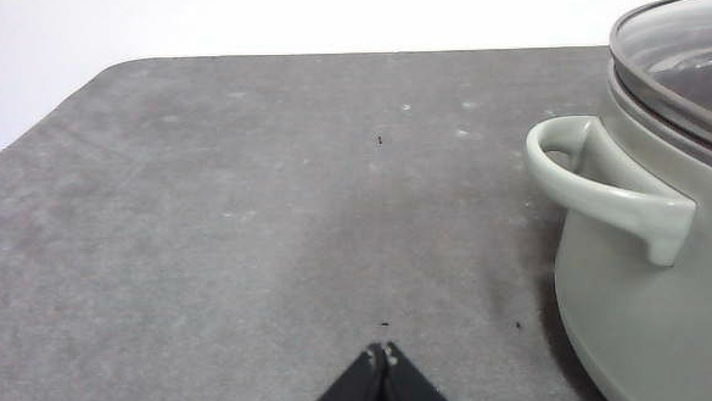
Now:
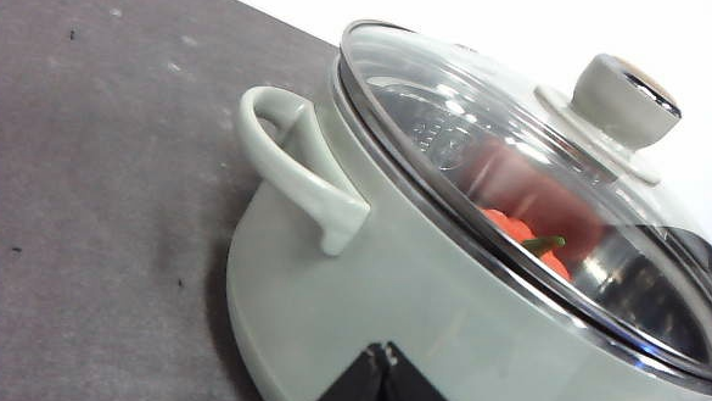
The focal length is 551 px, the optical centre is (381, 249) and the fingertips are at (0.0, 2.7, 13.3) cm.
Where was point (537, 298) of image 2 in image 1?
out of view
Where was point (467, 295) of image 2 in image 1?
out of view
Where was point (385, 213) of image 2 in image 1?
out of view
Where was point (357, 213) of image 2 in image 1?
[681, 214]
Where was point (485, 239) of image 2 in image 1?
out of view
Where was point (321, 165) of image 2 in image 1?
[625, 176]
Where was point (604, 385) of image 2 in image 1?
out of view
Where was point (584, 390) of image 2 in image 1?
out of view
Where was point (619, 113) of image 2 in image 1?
out of view
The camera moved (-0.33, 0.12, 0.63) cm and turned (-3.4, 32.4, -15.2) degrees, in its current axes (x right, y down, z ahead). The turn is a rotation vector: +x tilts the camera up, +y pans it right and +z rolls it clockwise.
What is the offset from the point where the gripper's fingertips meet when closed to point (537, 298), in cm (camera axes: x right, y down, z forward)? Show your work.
Same point in image 1: out of view, so can't triangulate
Depth ≈ 17.0 cm
Right of the camera = (x − centre x) × depth ÷ focal length = (537 − 381) × 17.0 ÷ 551 = 4.8 cm
Down from the camera = (y − centre y) × depth ÷ focal length = (298 − 249) × 17.0 ÷ 551 = 1.5 cm
From the fingertips = (right, down, depth) − fingertips = (4.8, 1.5, 17.0) − (0.0, 2.7, 13.3) = (4.8, -1.2, 3.7) cm
Would closing now pinch that exact spot? no
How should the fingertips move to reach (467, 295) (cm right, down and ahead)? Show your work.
Same point in image 1: out of view, so can't triangulate
Depth ≈ 17.6 cm
Right of the camera = (x − centre x) × depth ÷ focal length = (467 − 381) × 17.6 ÷ 551 = 2.7 cm
Down from the camera = (y − centre y) × depth ÷ focal length = (295 − 249) × 17.6 ÷ 551 = 1.5 cm
From the fingertips = (right, down, depth) − fingertips = (2.7, 1.5, 17.6) − (0.0, 2.7, 13.3) = (2.7, -1.2, 4.3) cm
Would closing now pinch that exact spot? no
